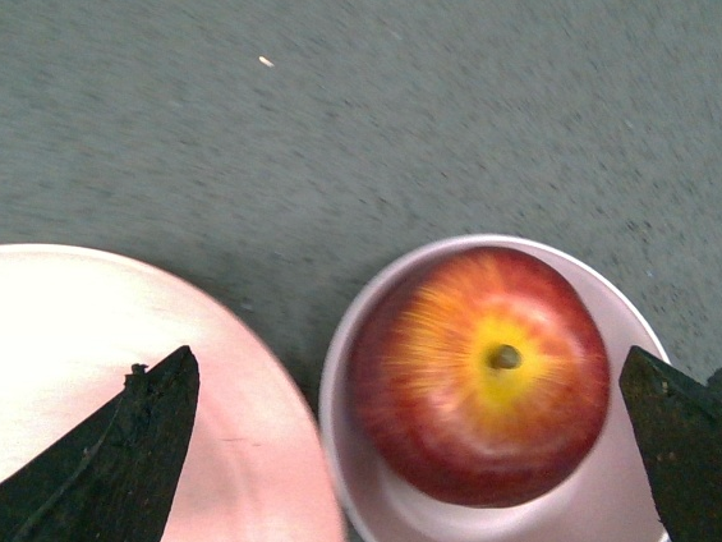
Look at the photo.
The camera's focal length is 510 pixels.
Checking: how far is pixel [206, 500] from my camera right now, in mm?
It's roughly 180 mm from the lens.
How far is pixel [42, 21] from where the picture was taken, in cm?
Around 25.8 cm.
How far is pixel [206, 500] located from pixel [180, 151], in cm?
I'd say 15.1 cm.
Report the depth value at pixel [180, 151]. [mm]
Maybe 236 mm.
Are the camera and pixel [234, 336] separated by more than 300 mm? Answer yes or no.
no
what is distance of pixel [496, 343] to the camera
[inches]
Approximately 5.5 in.
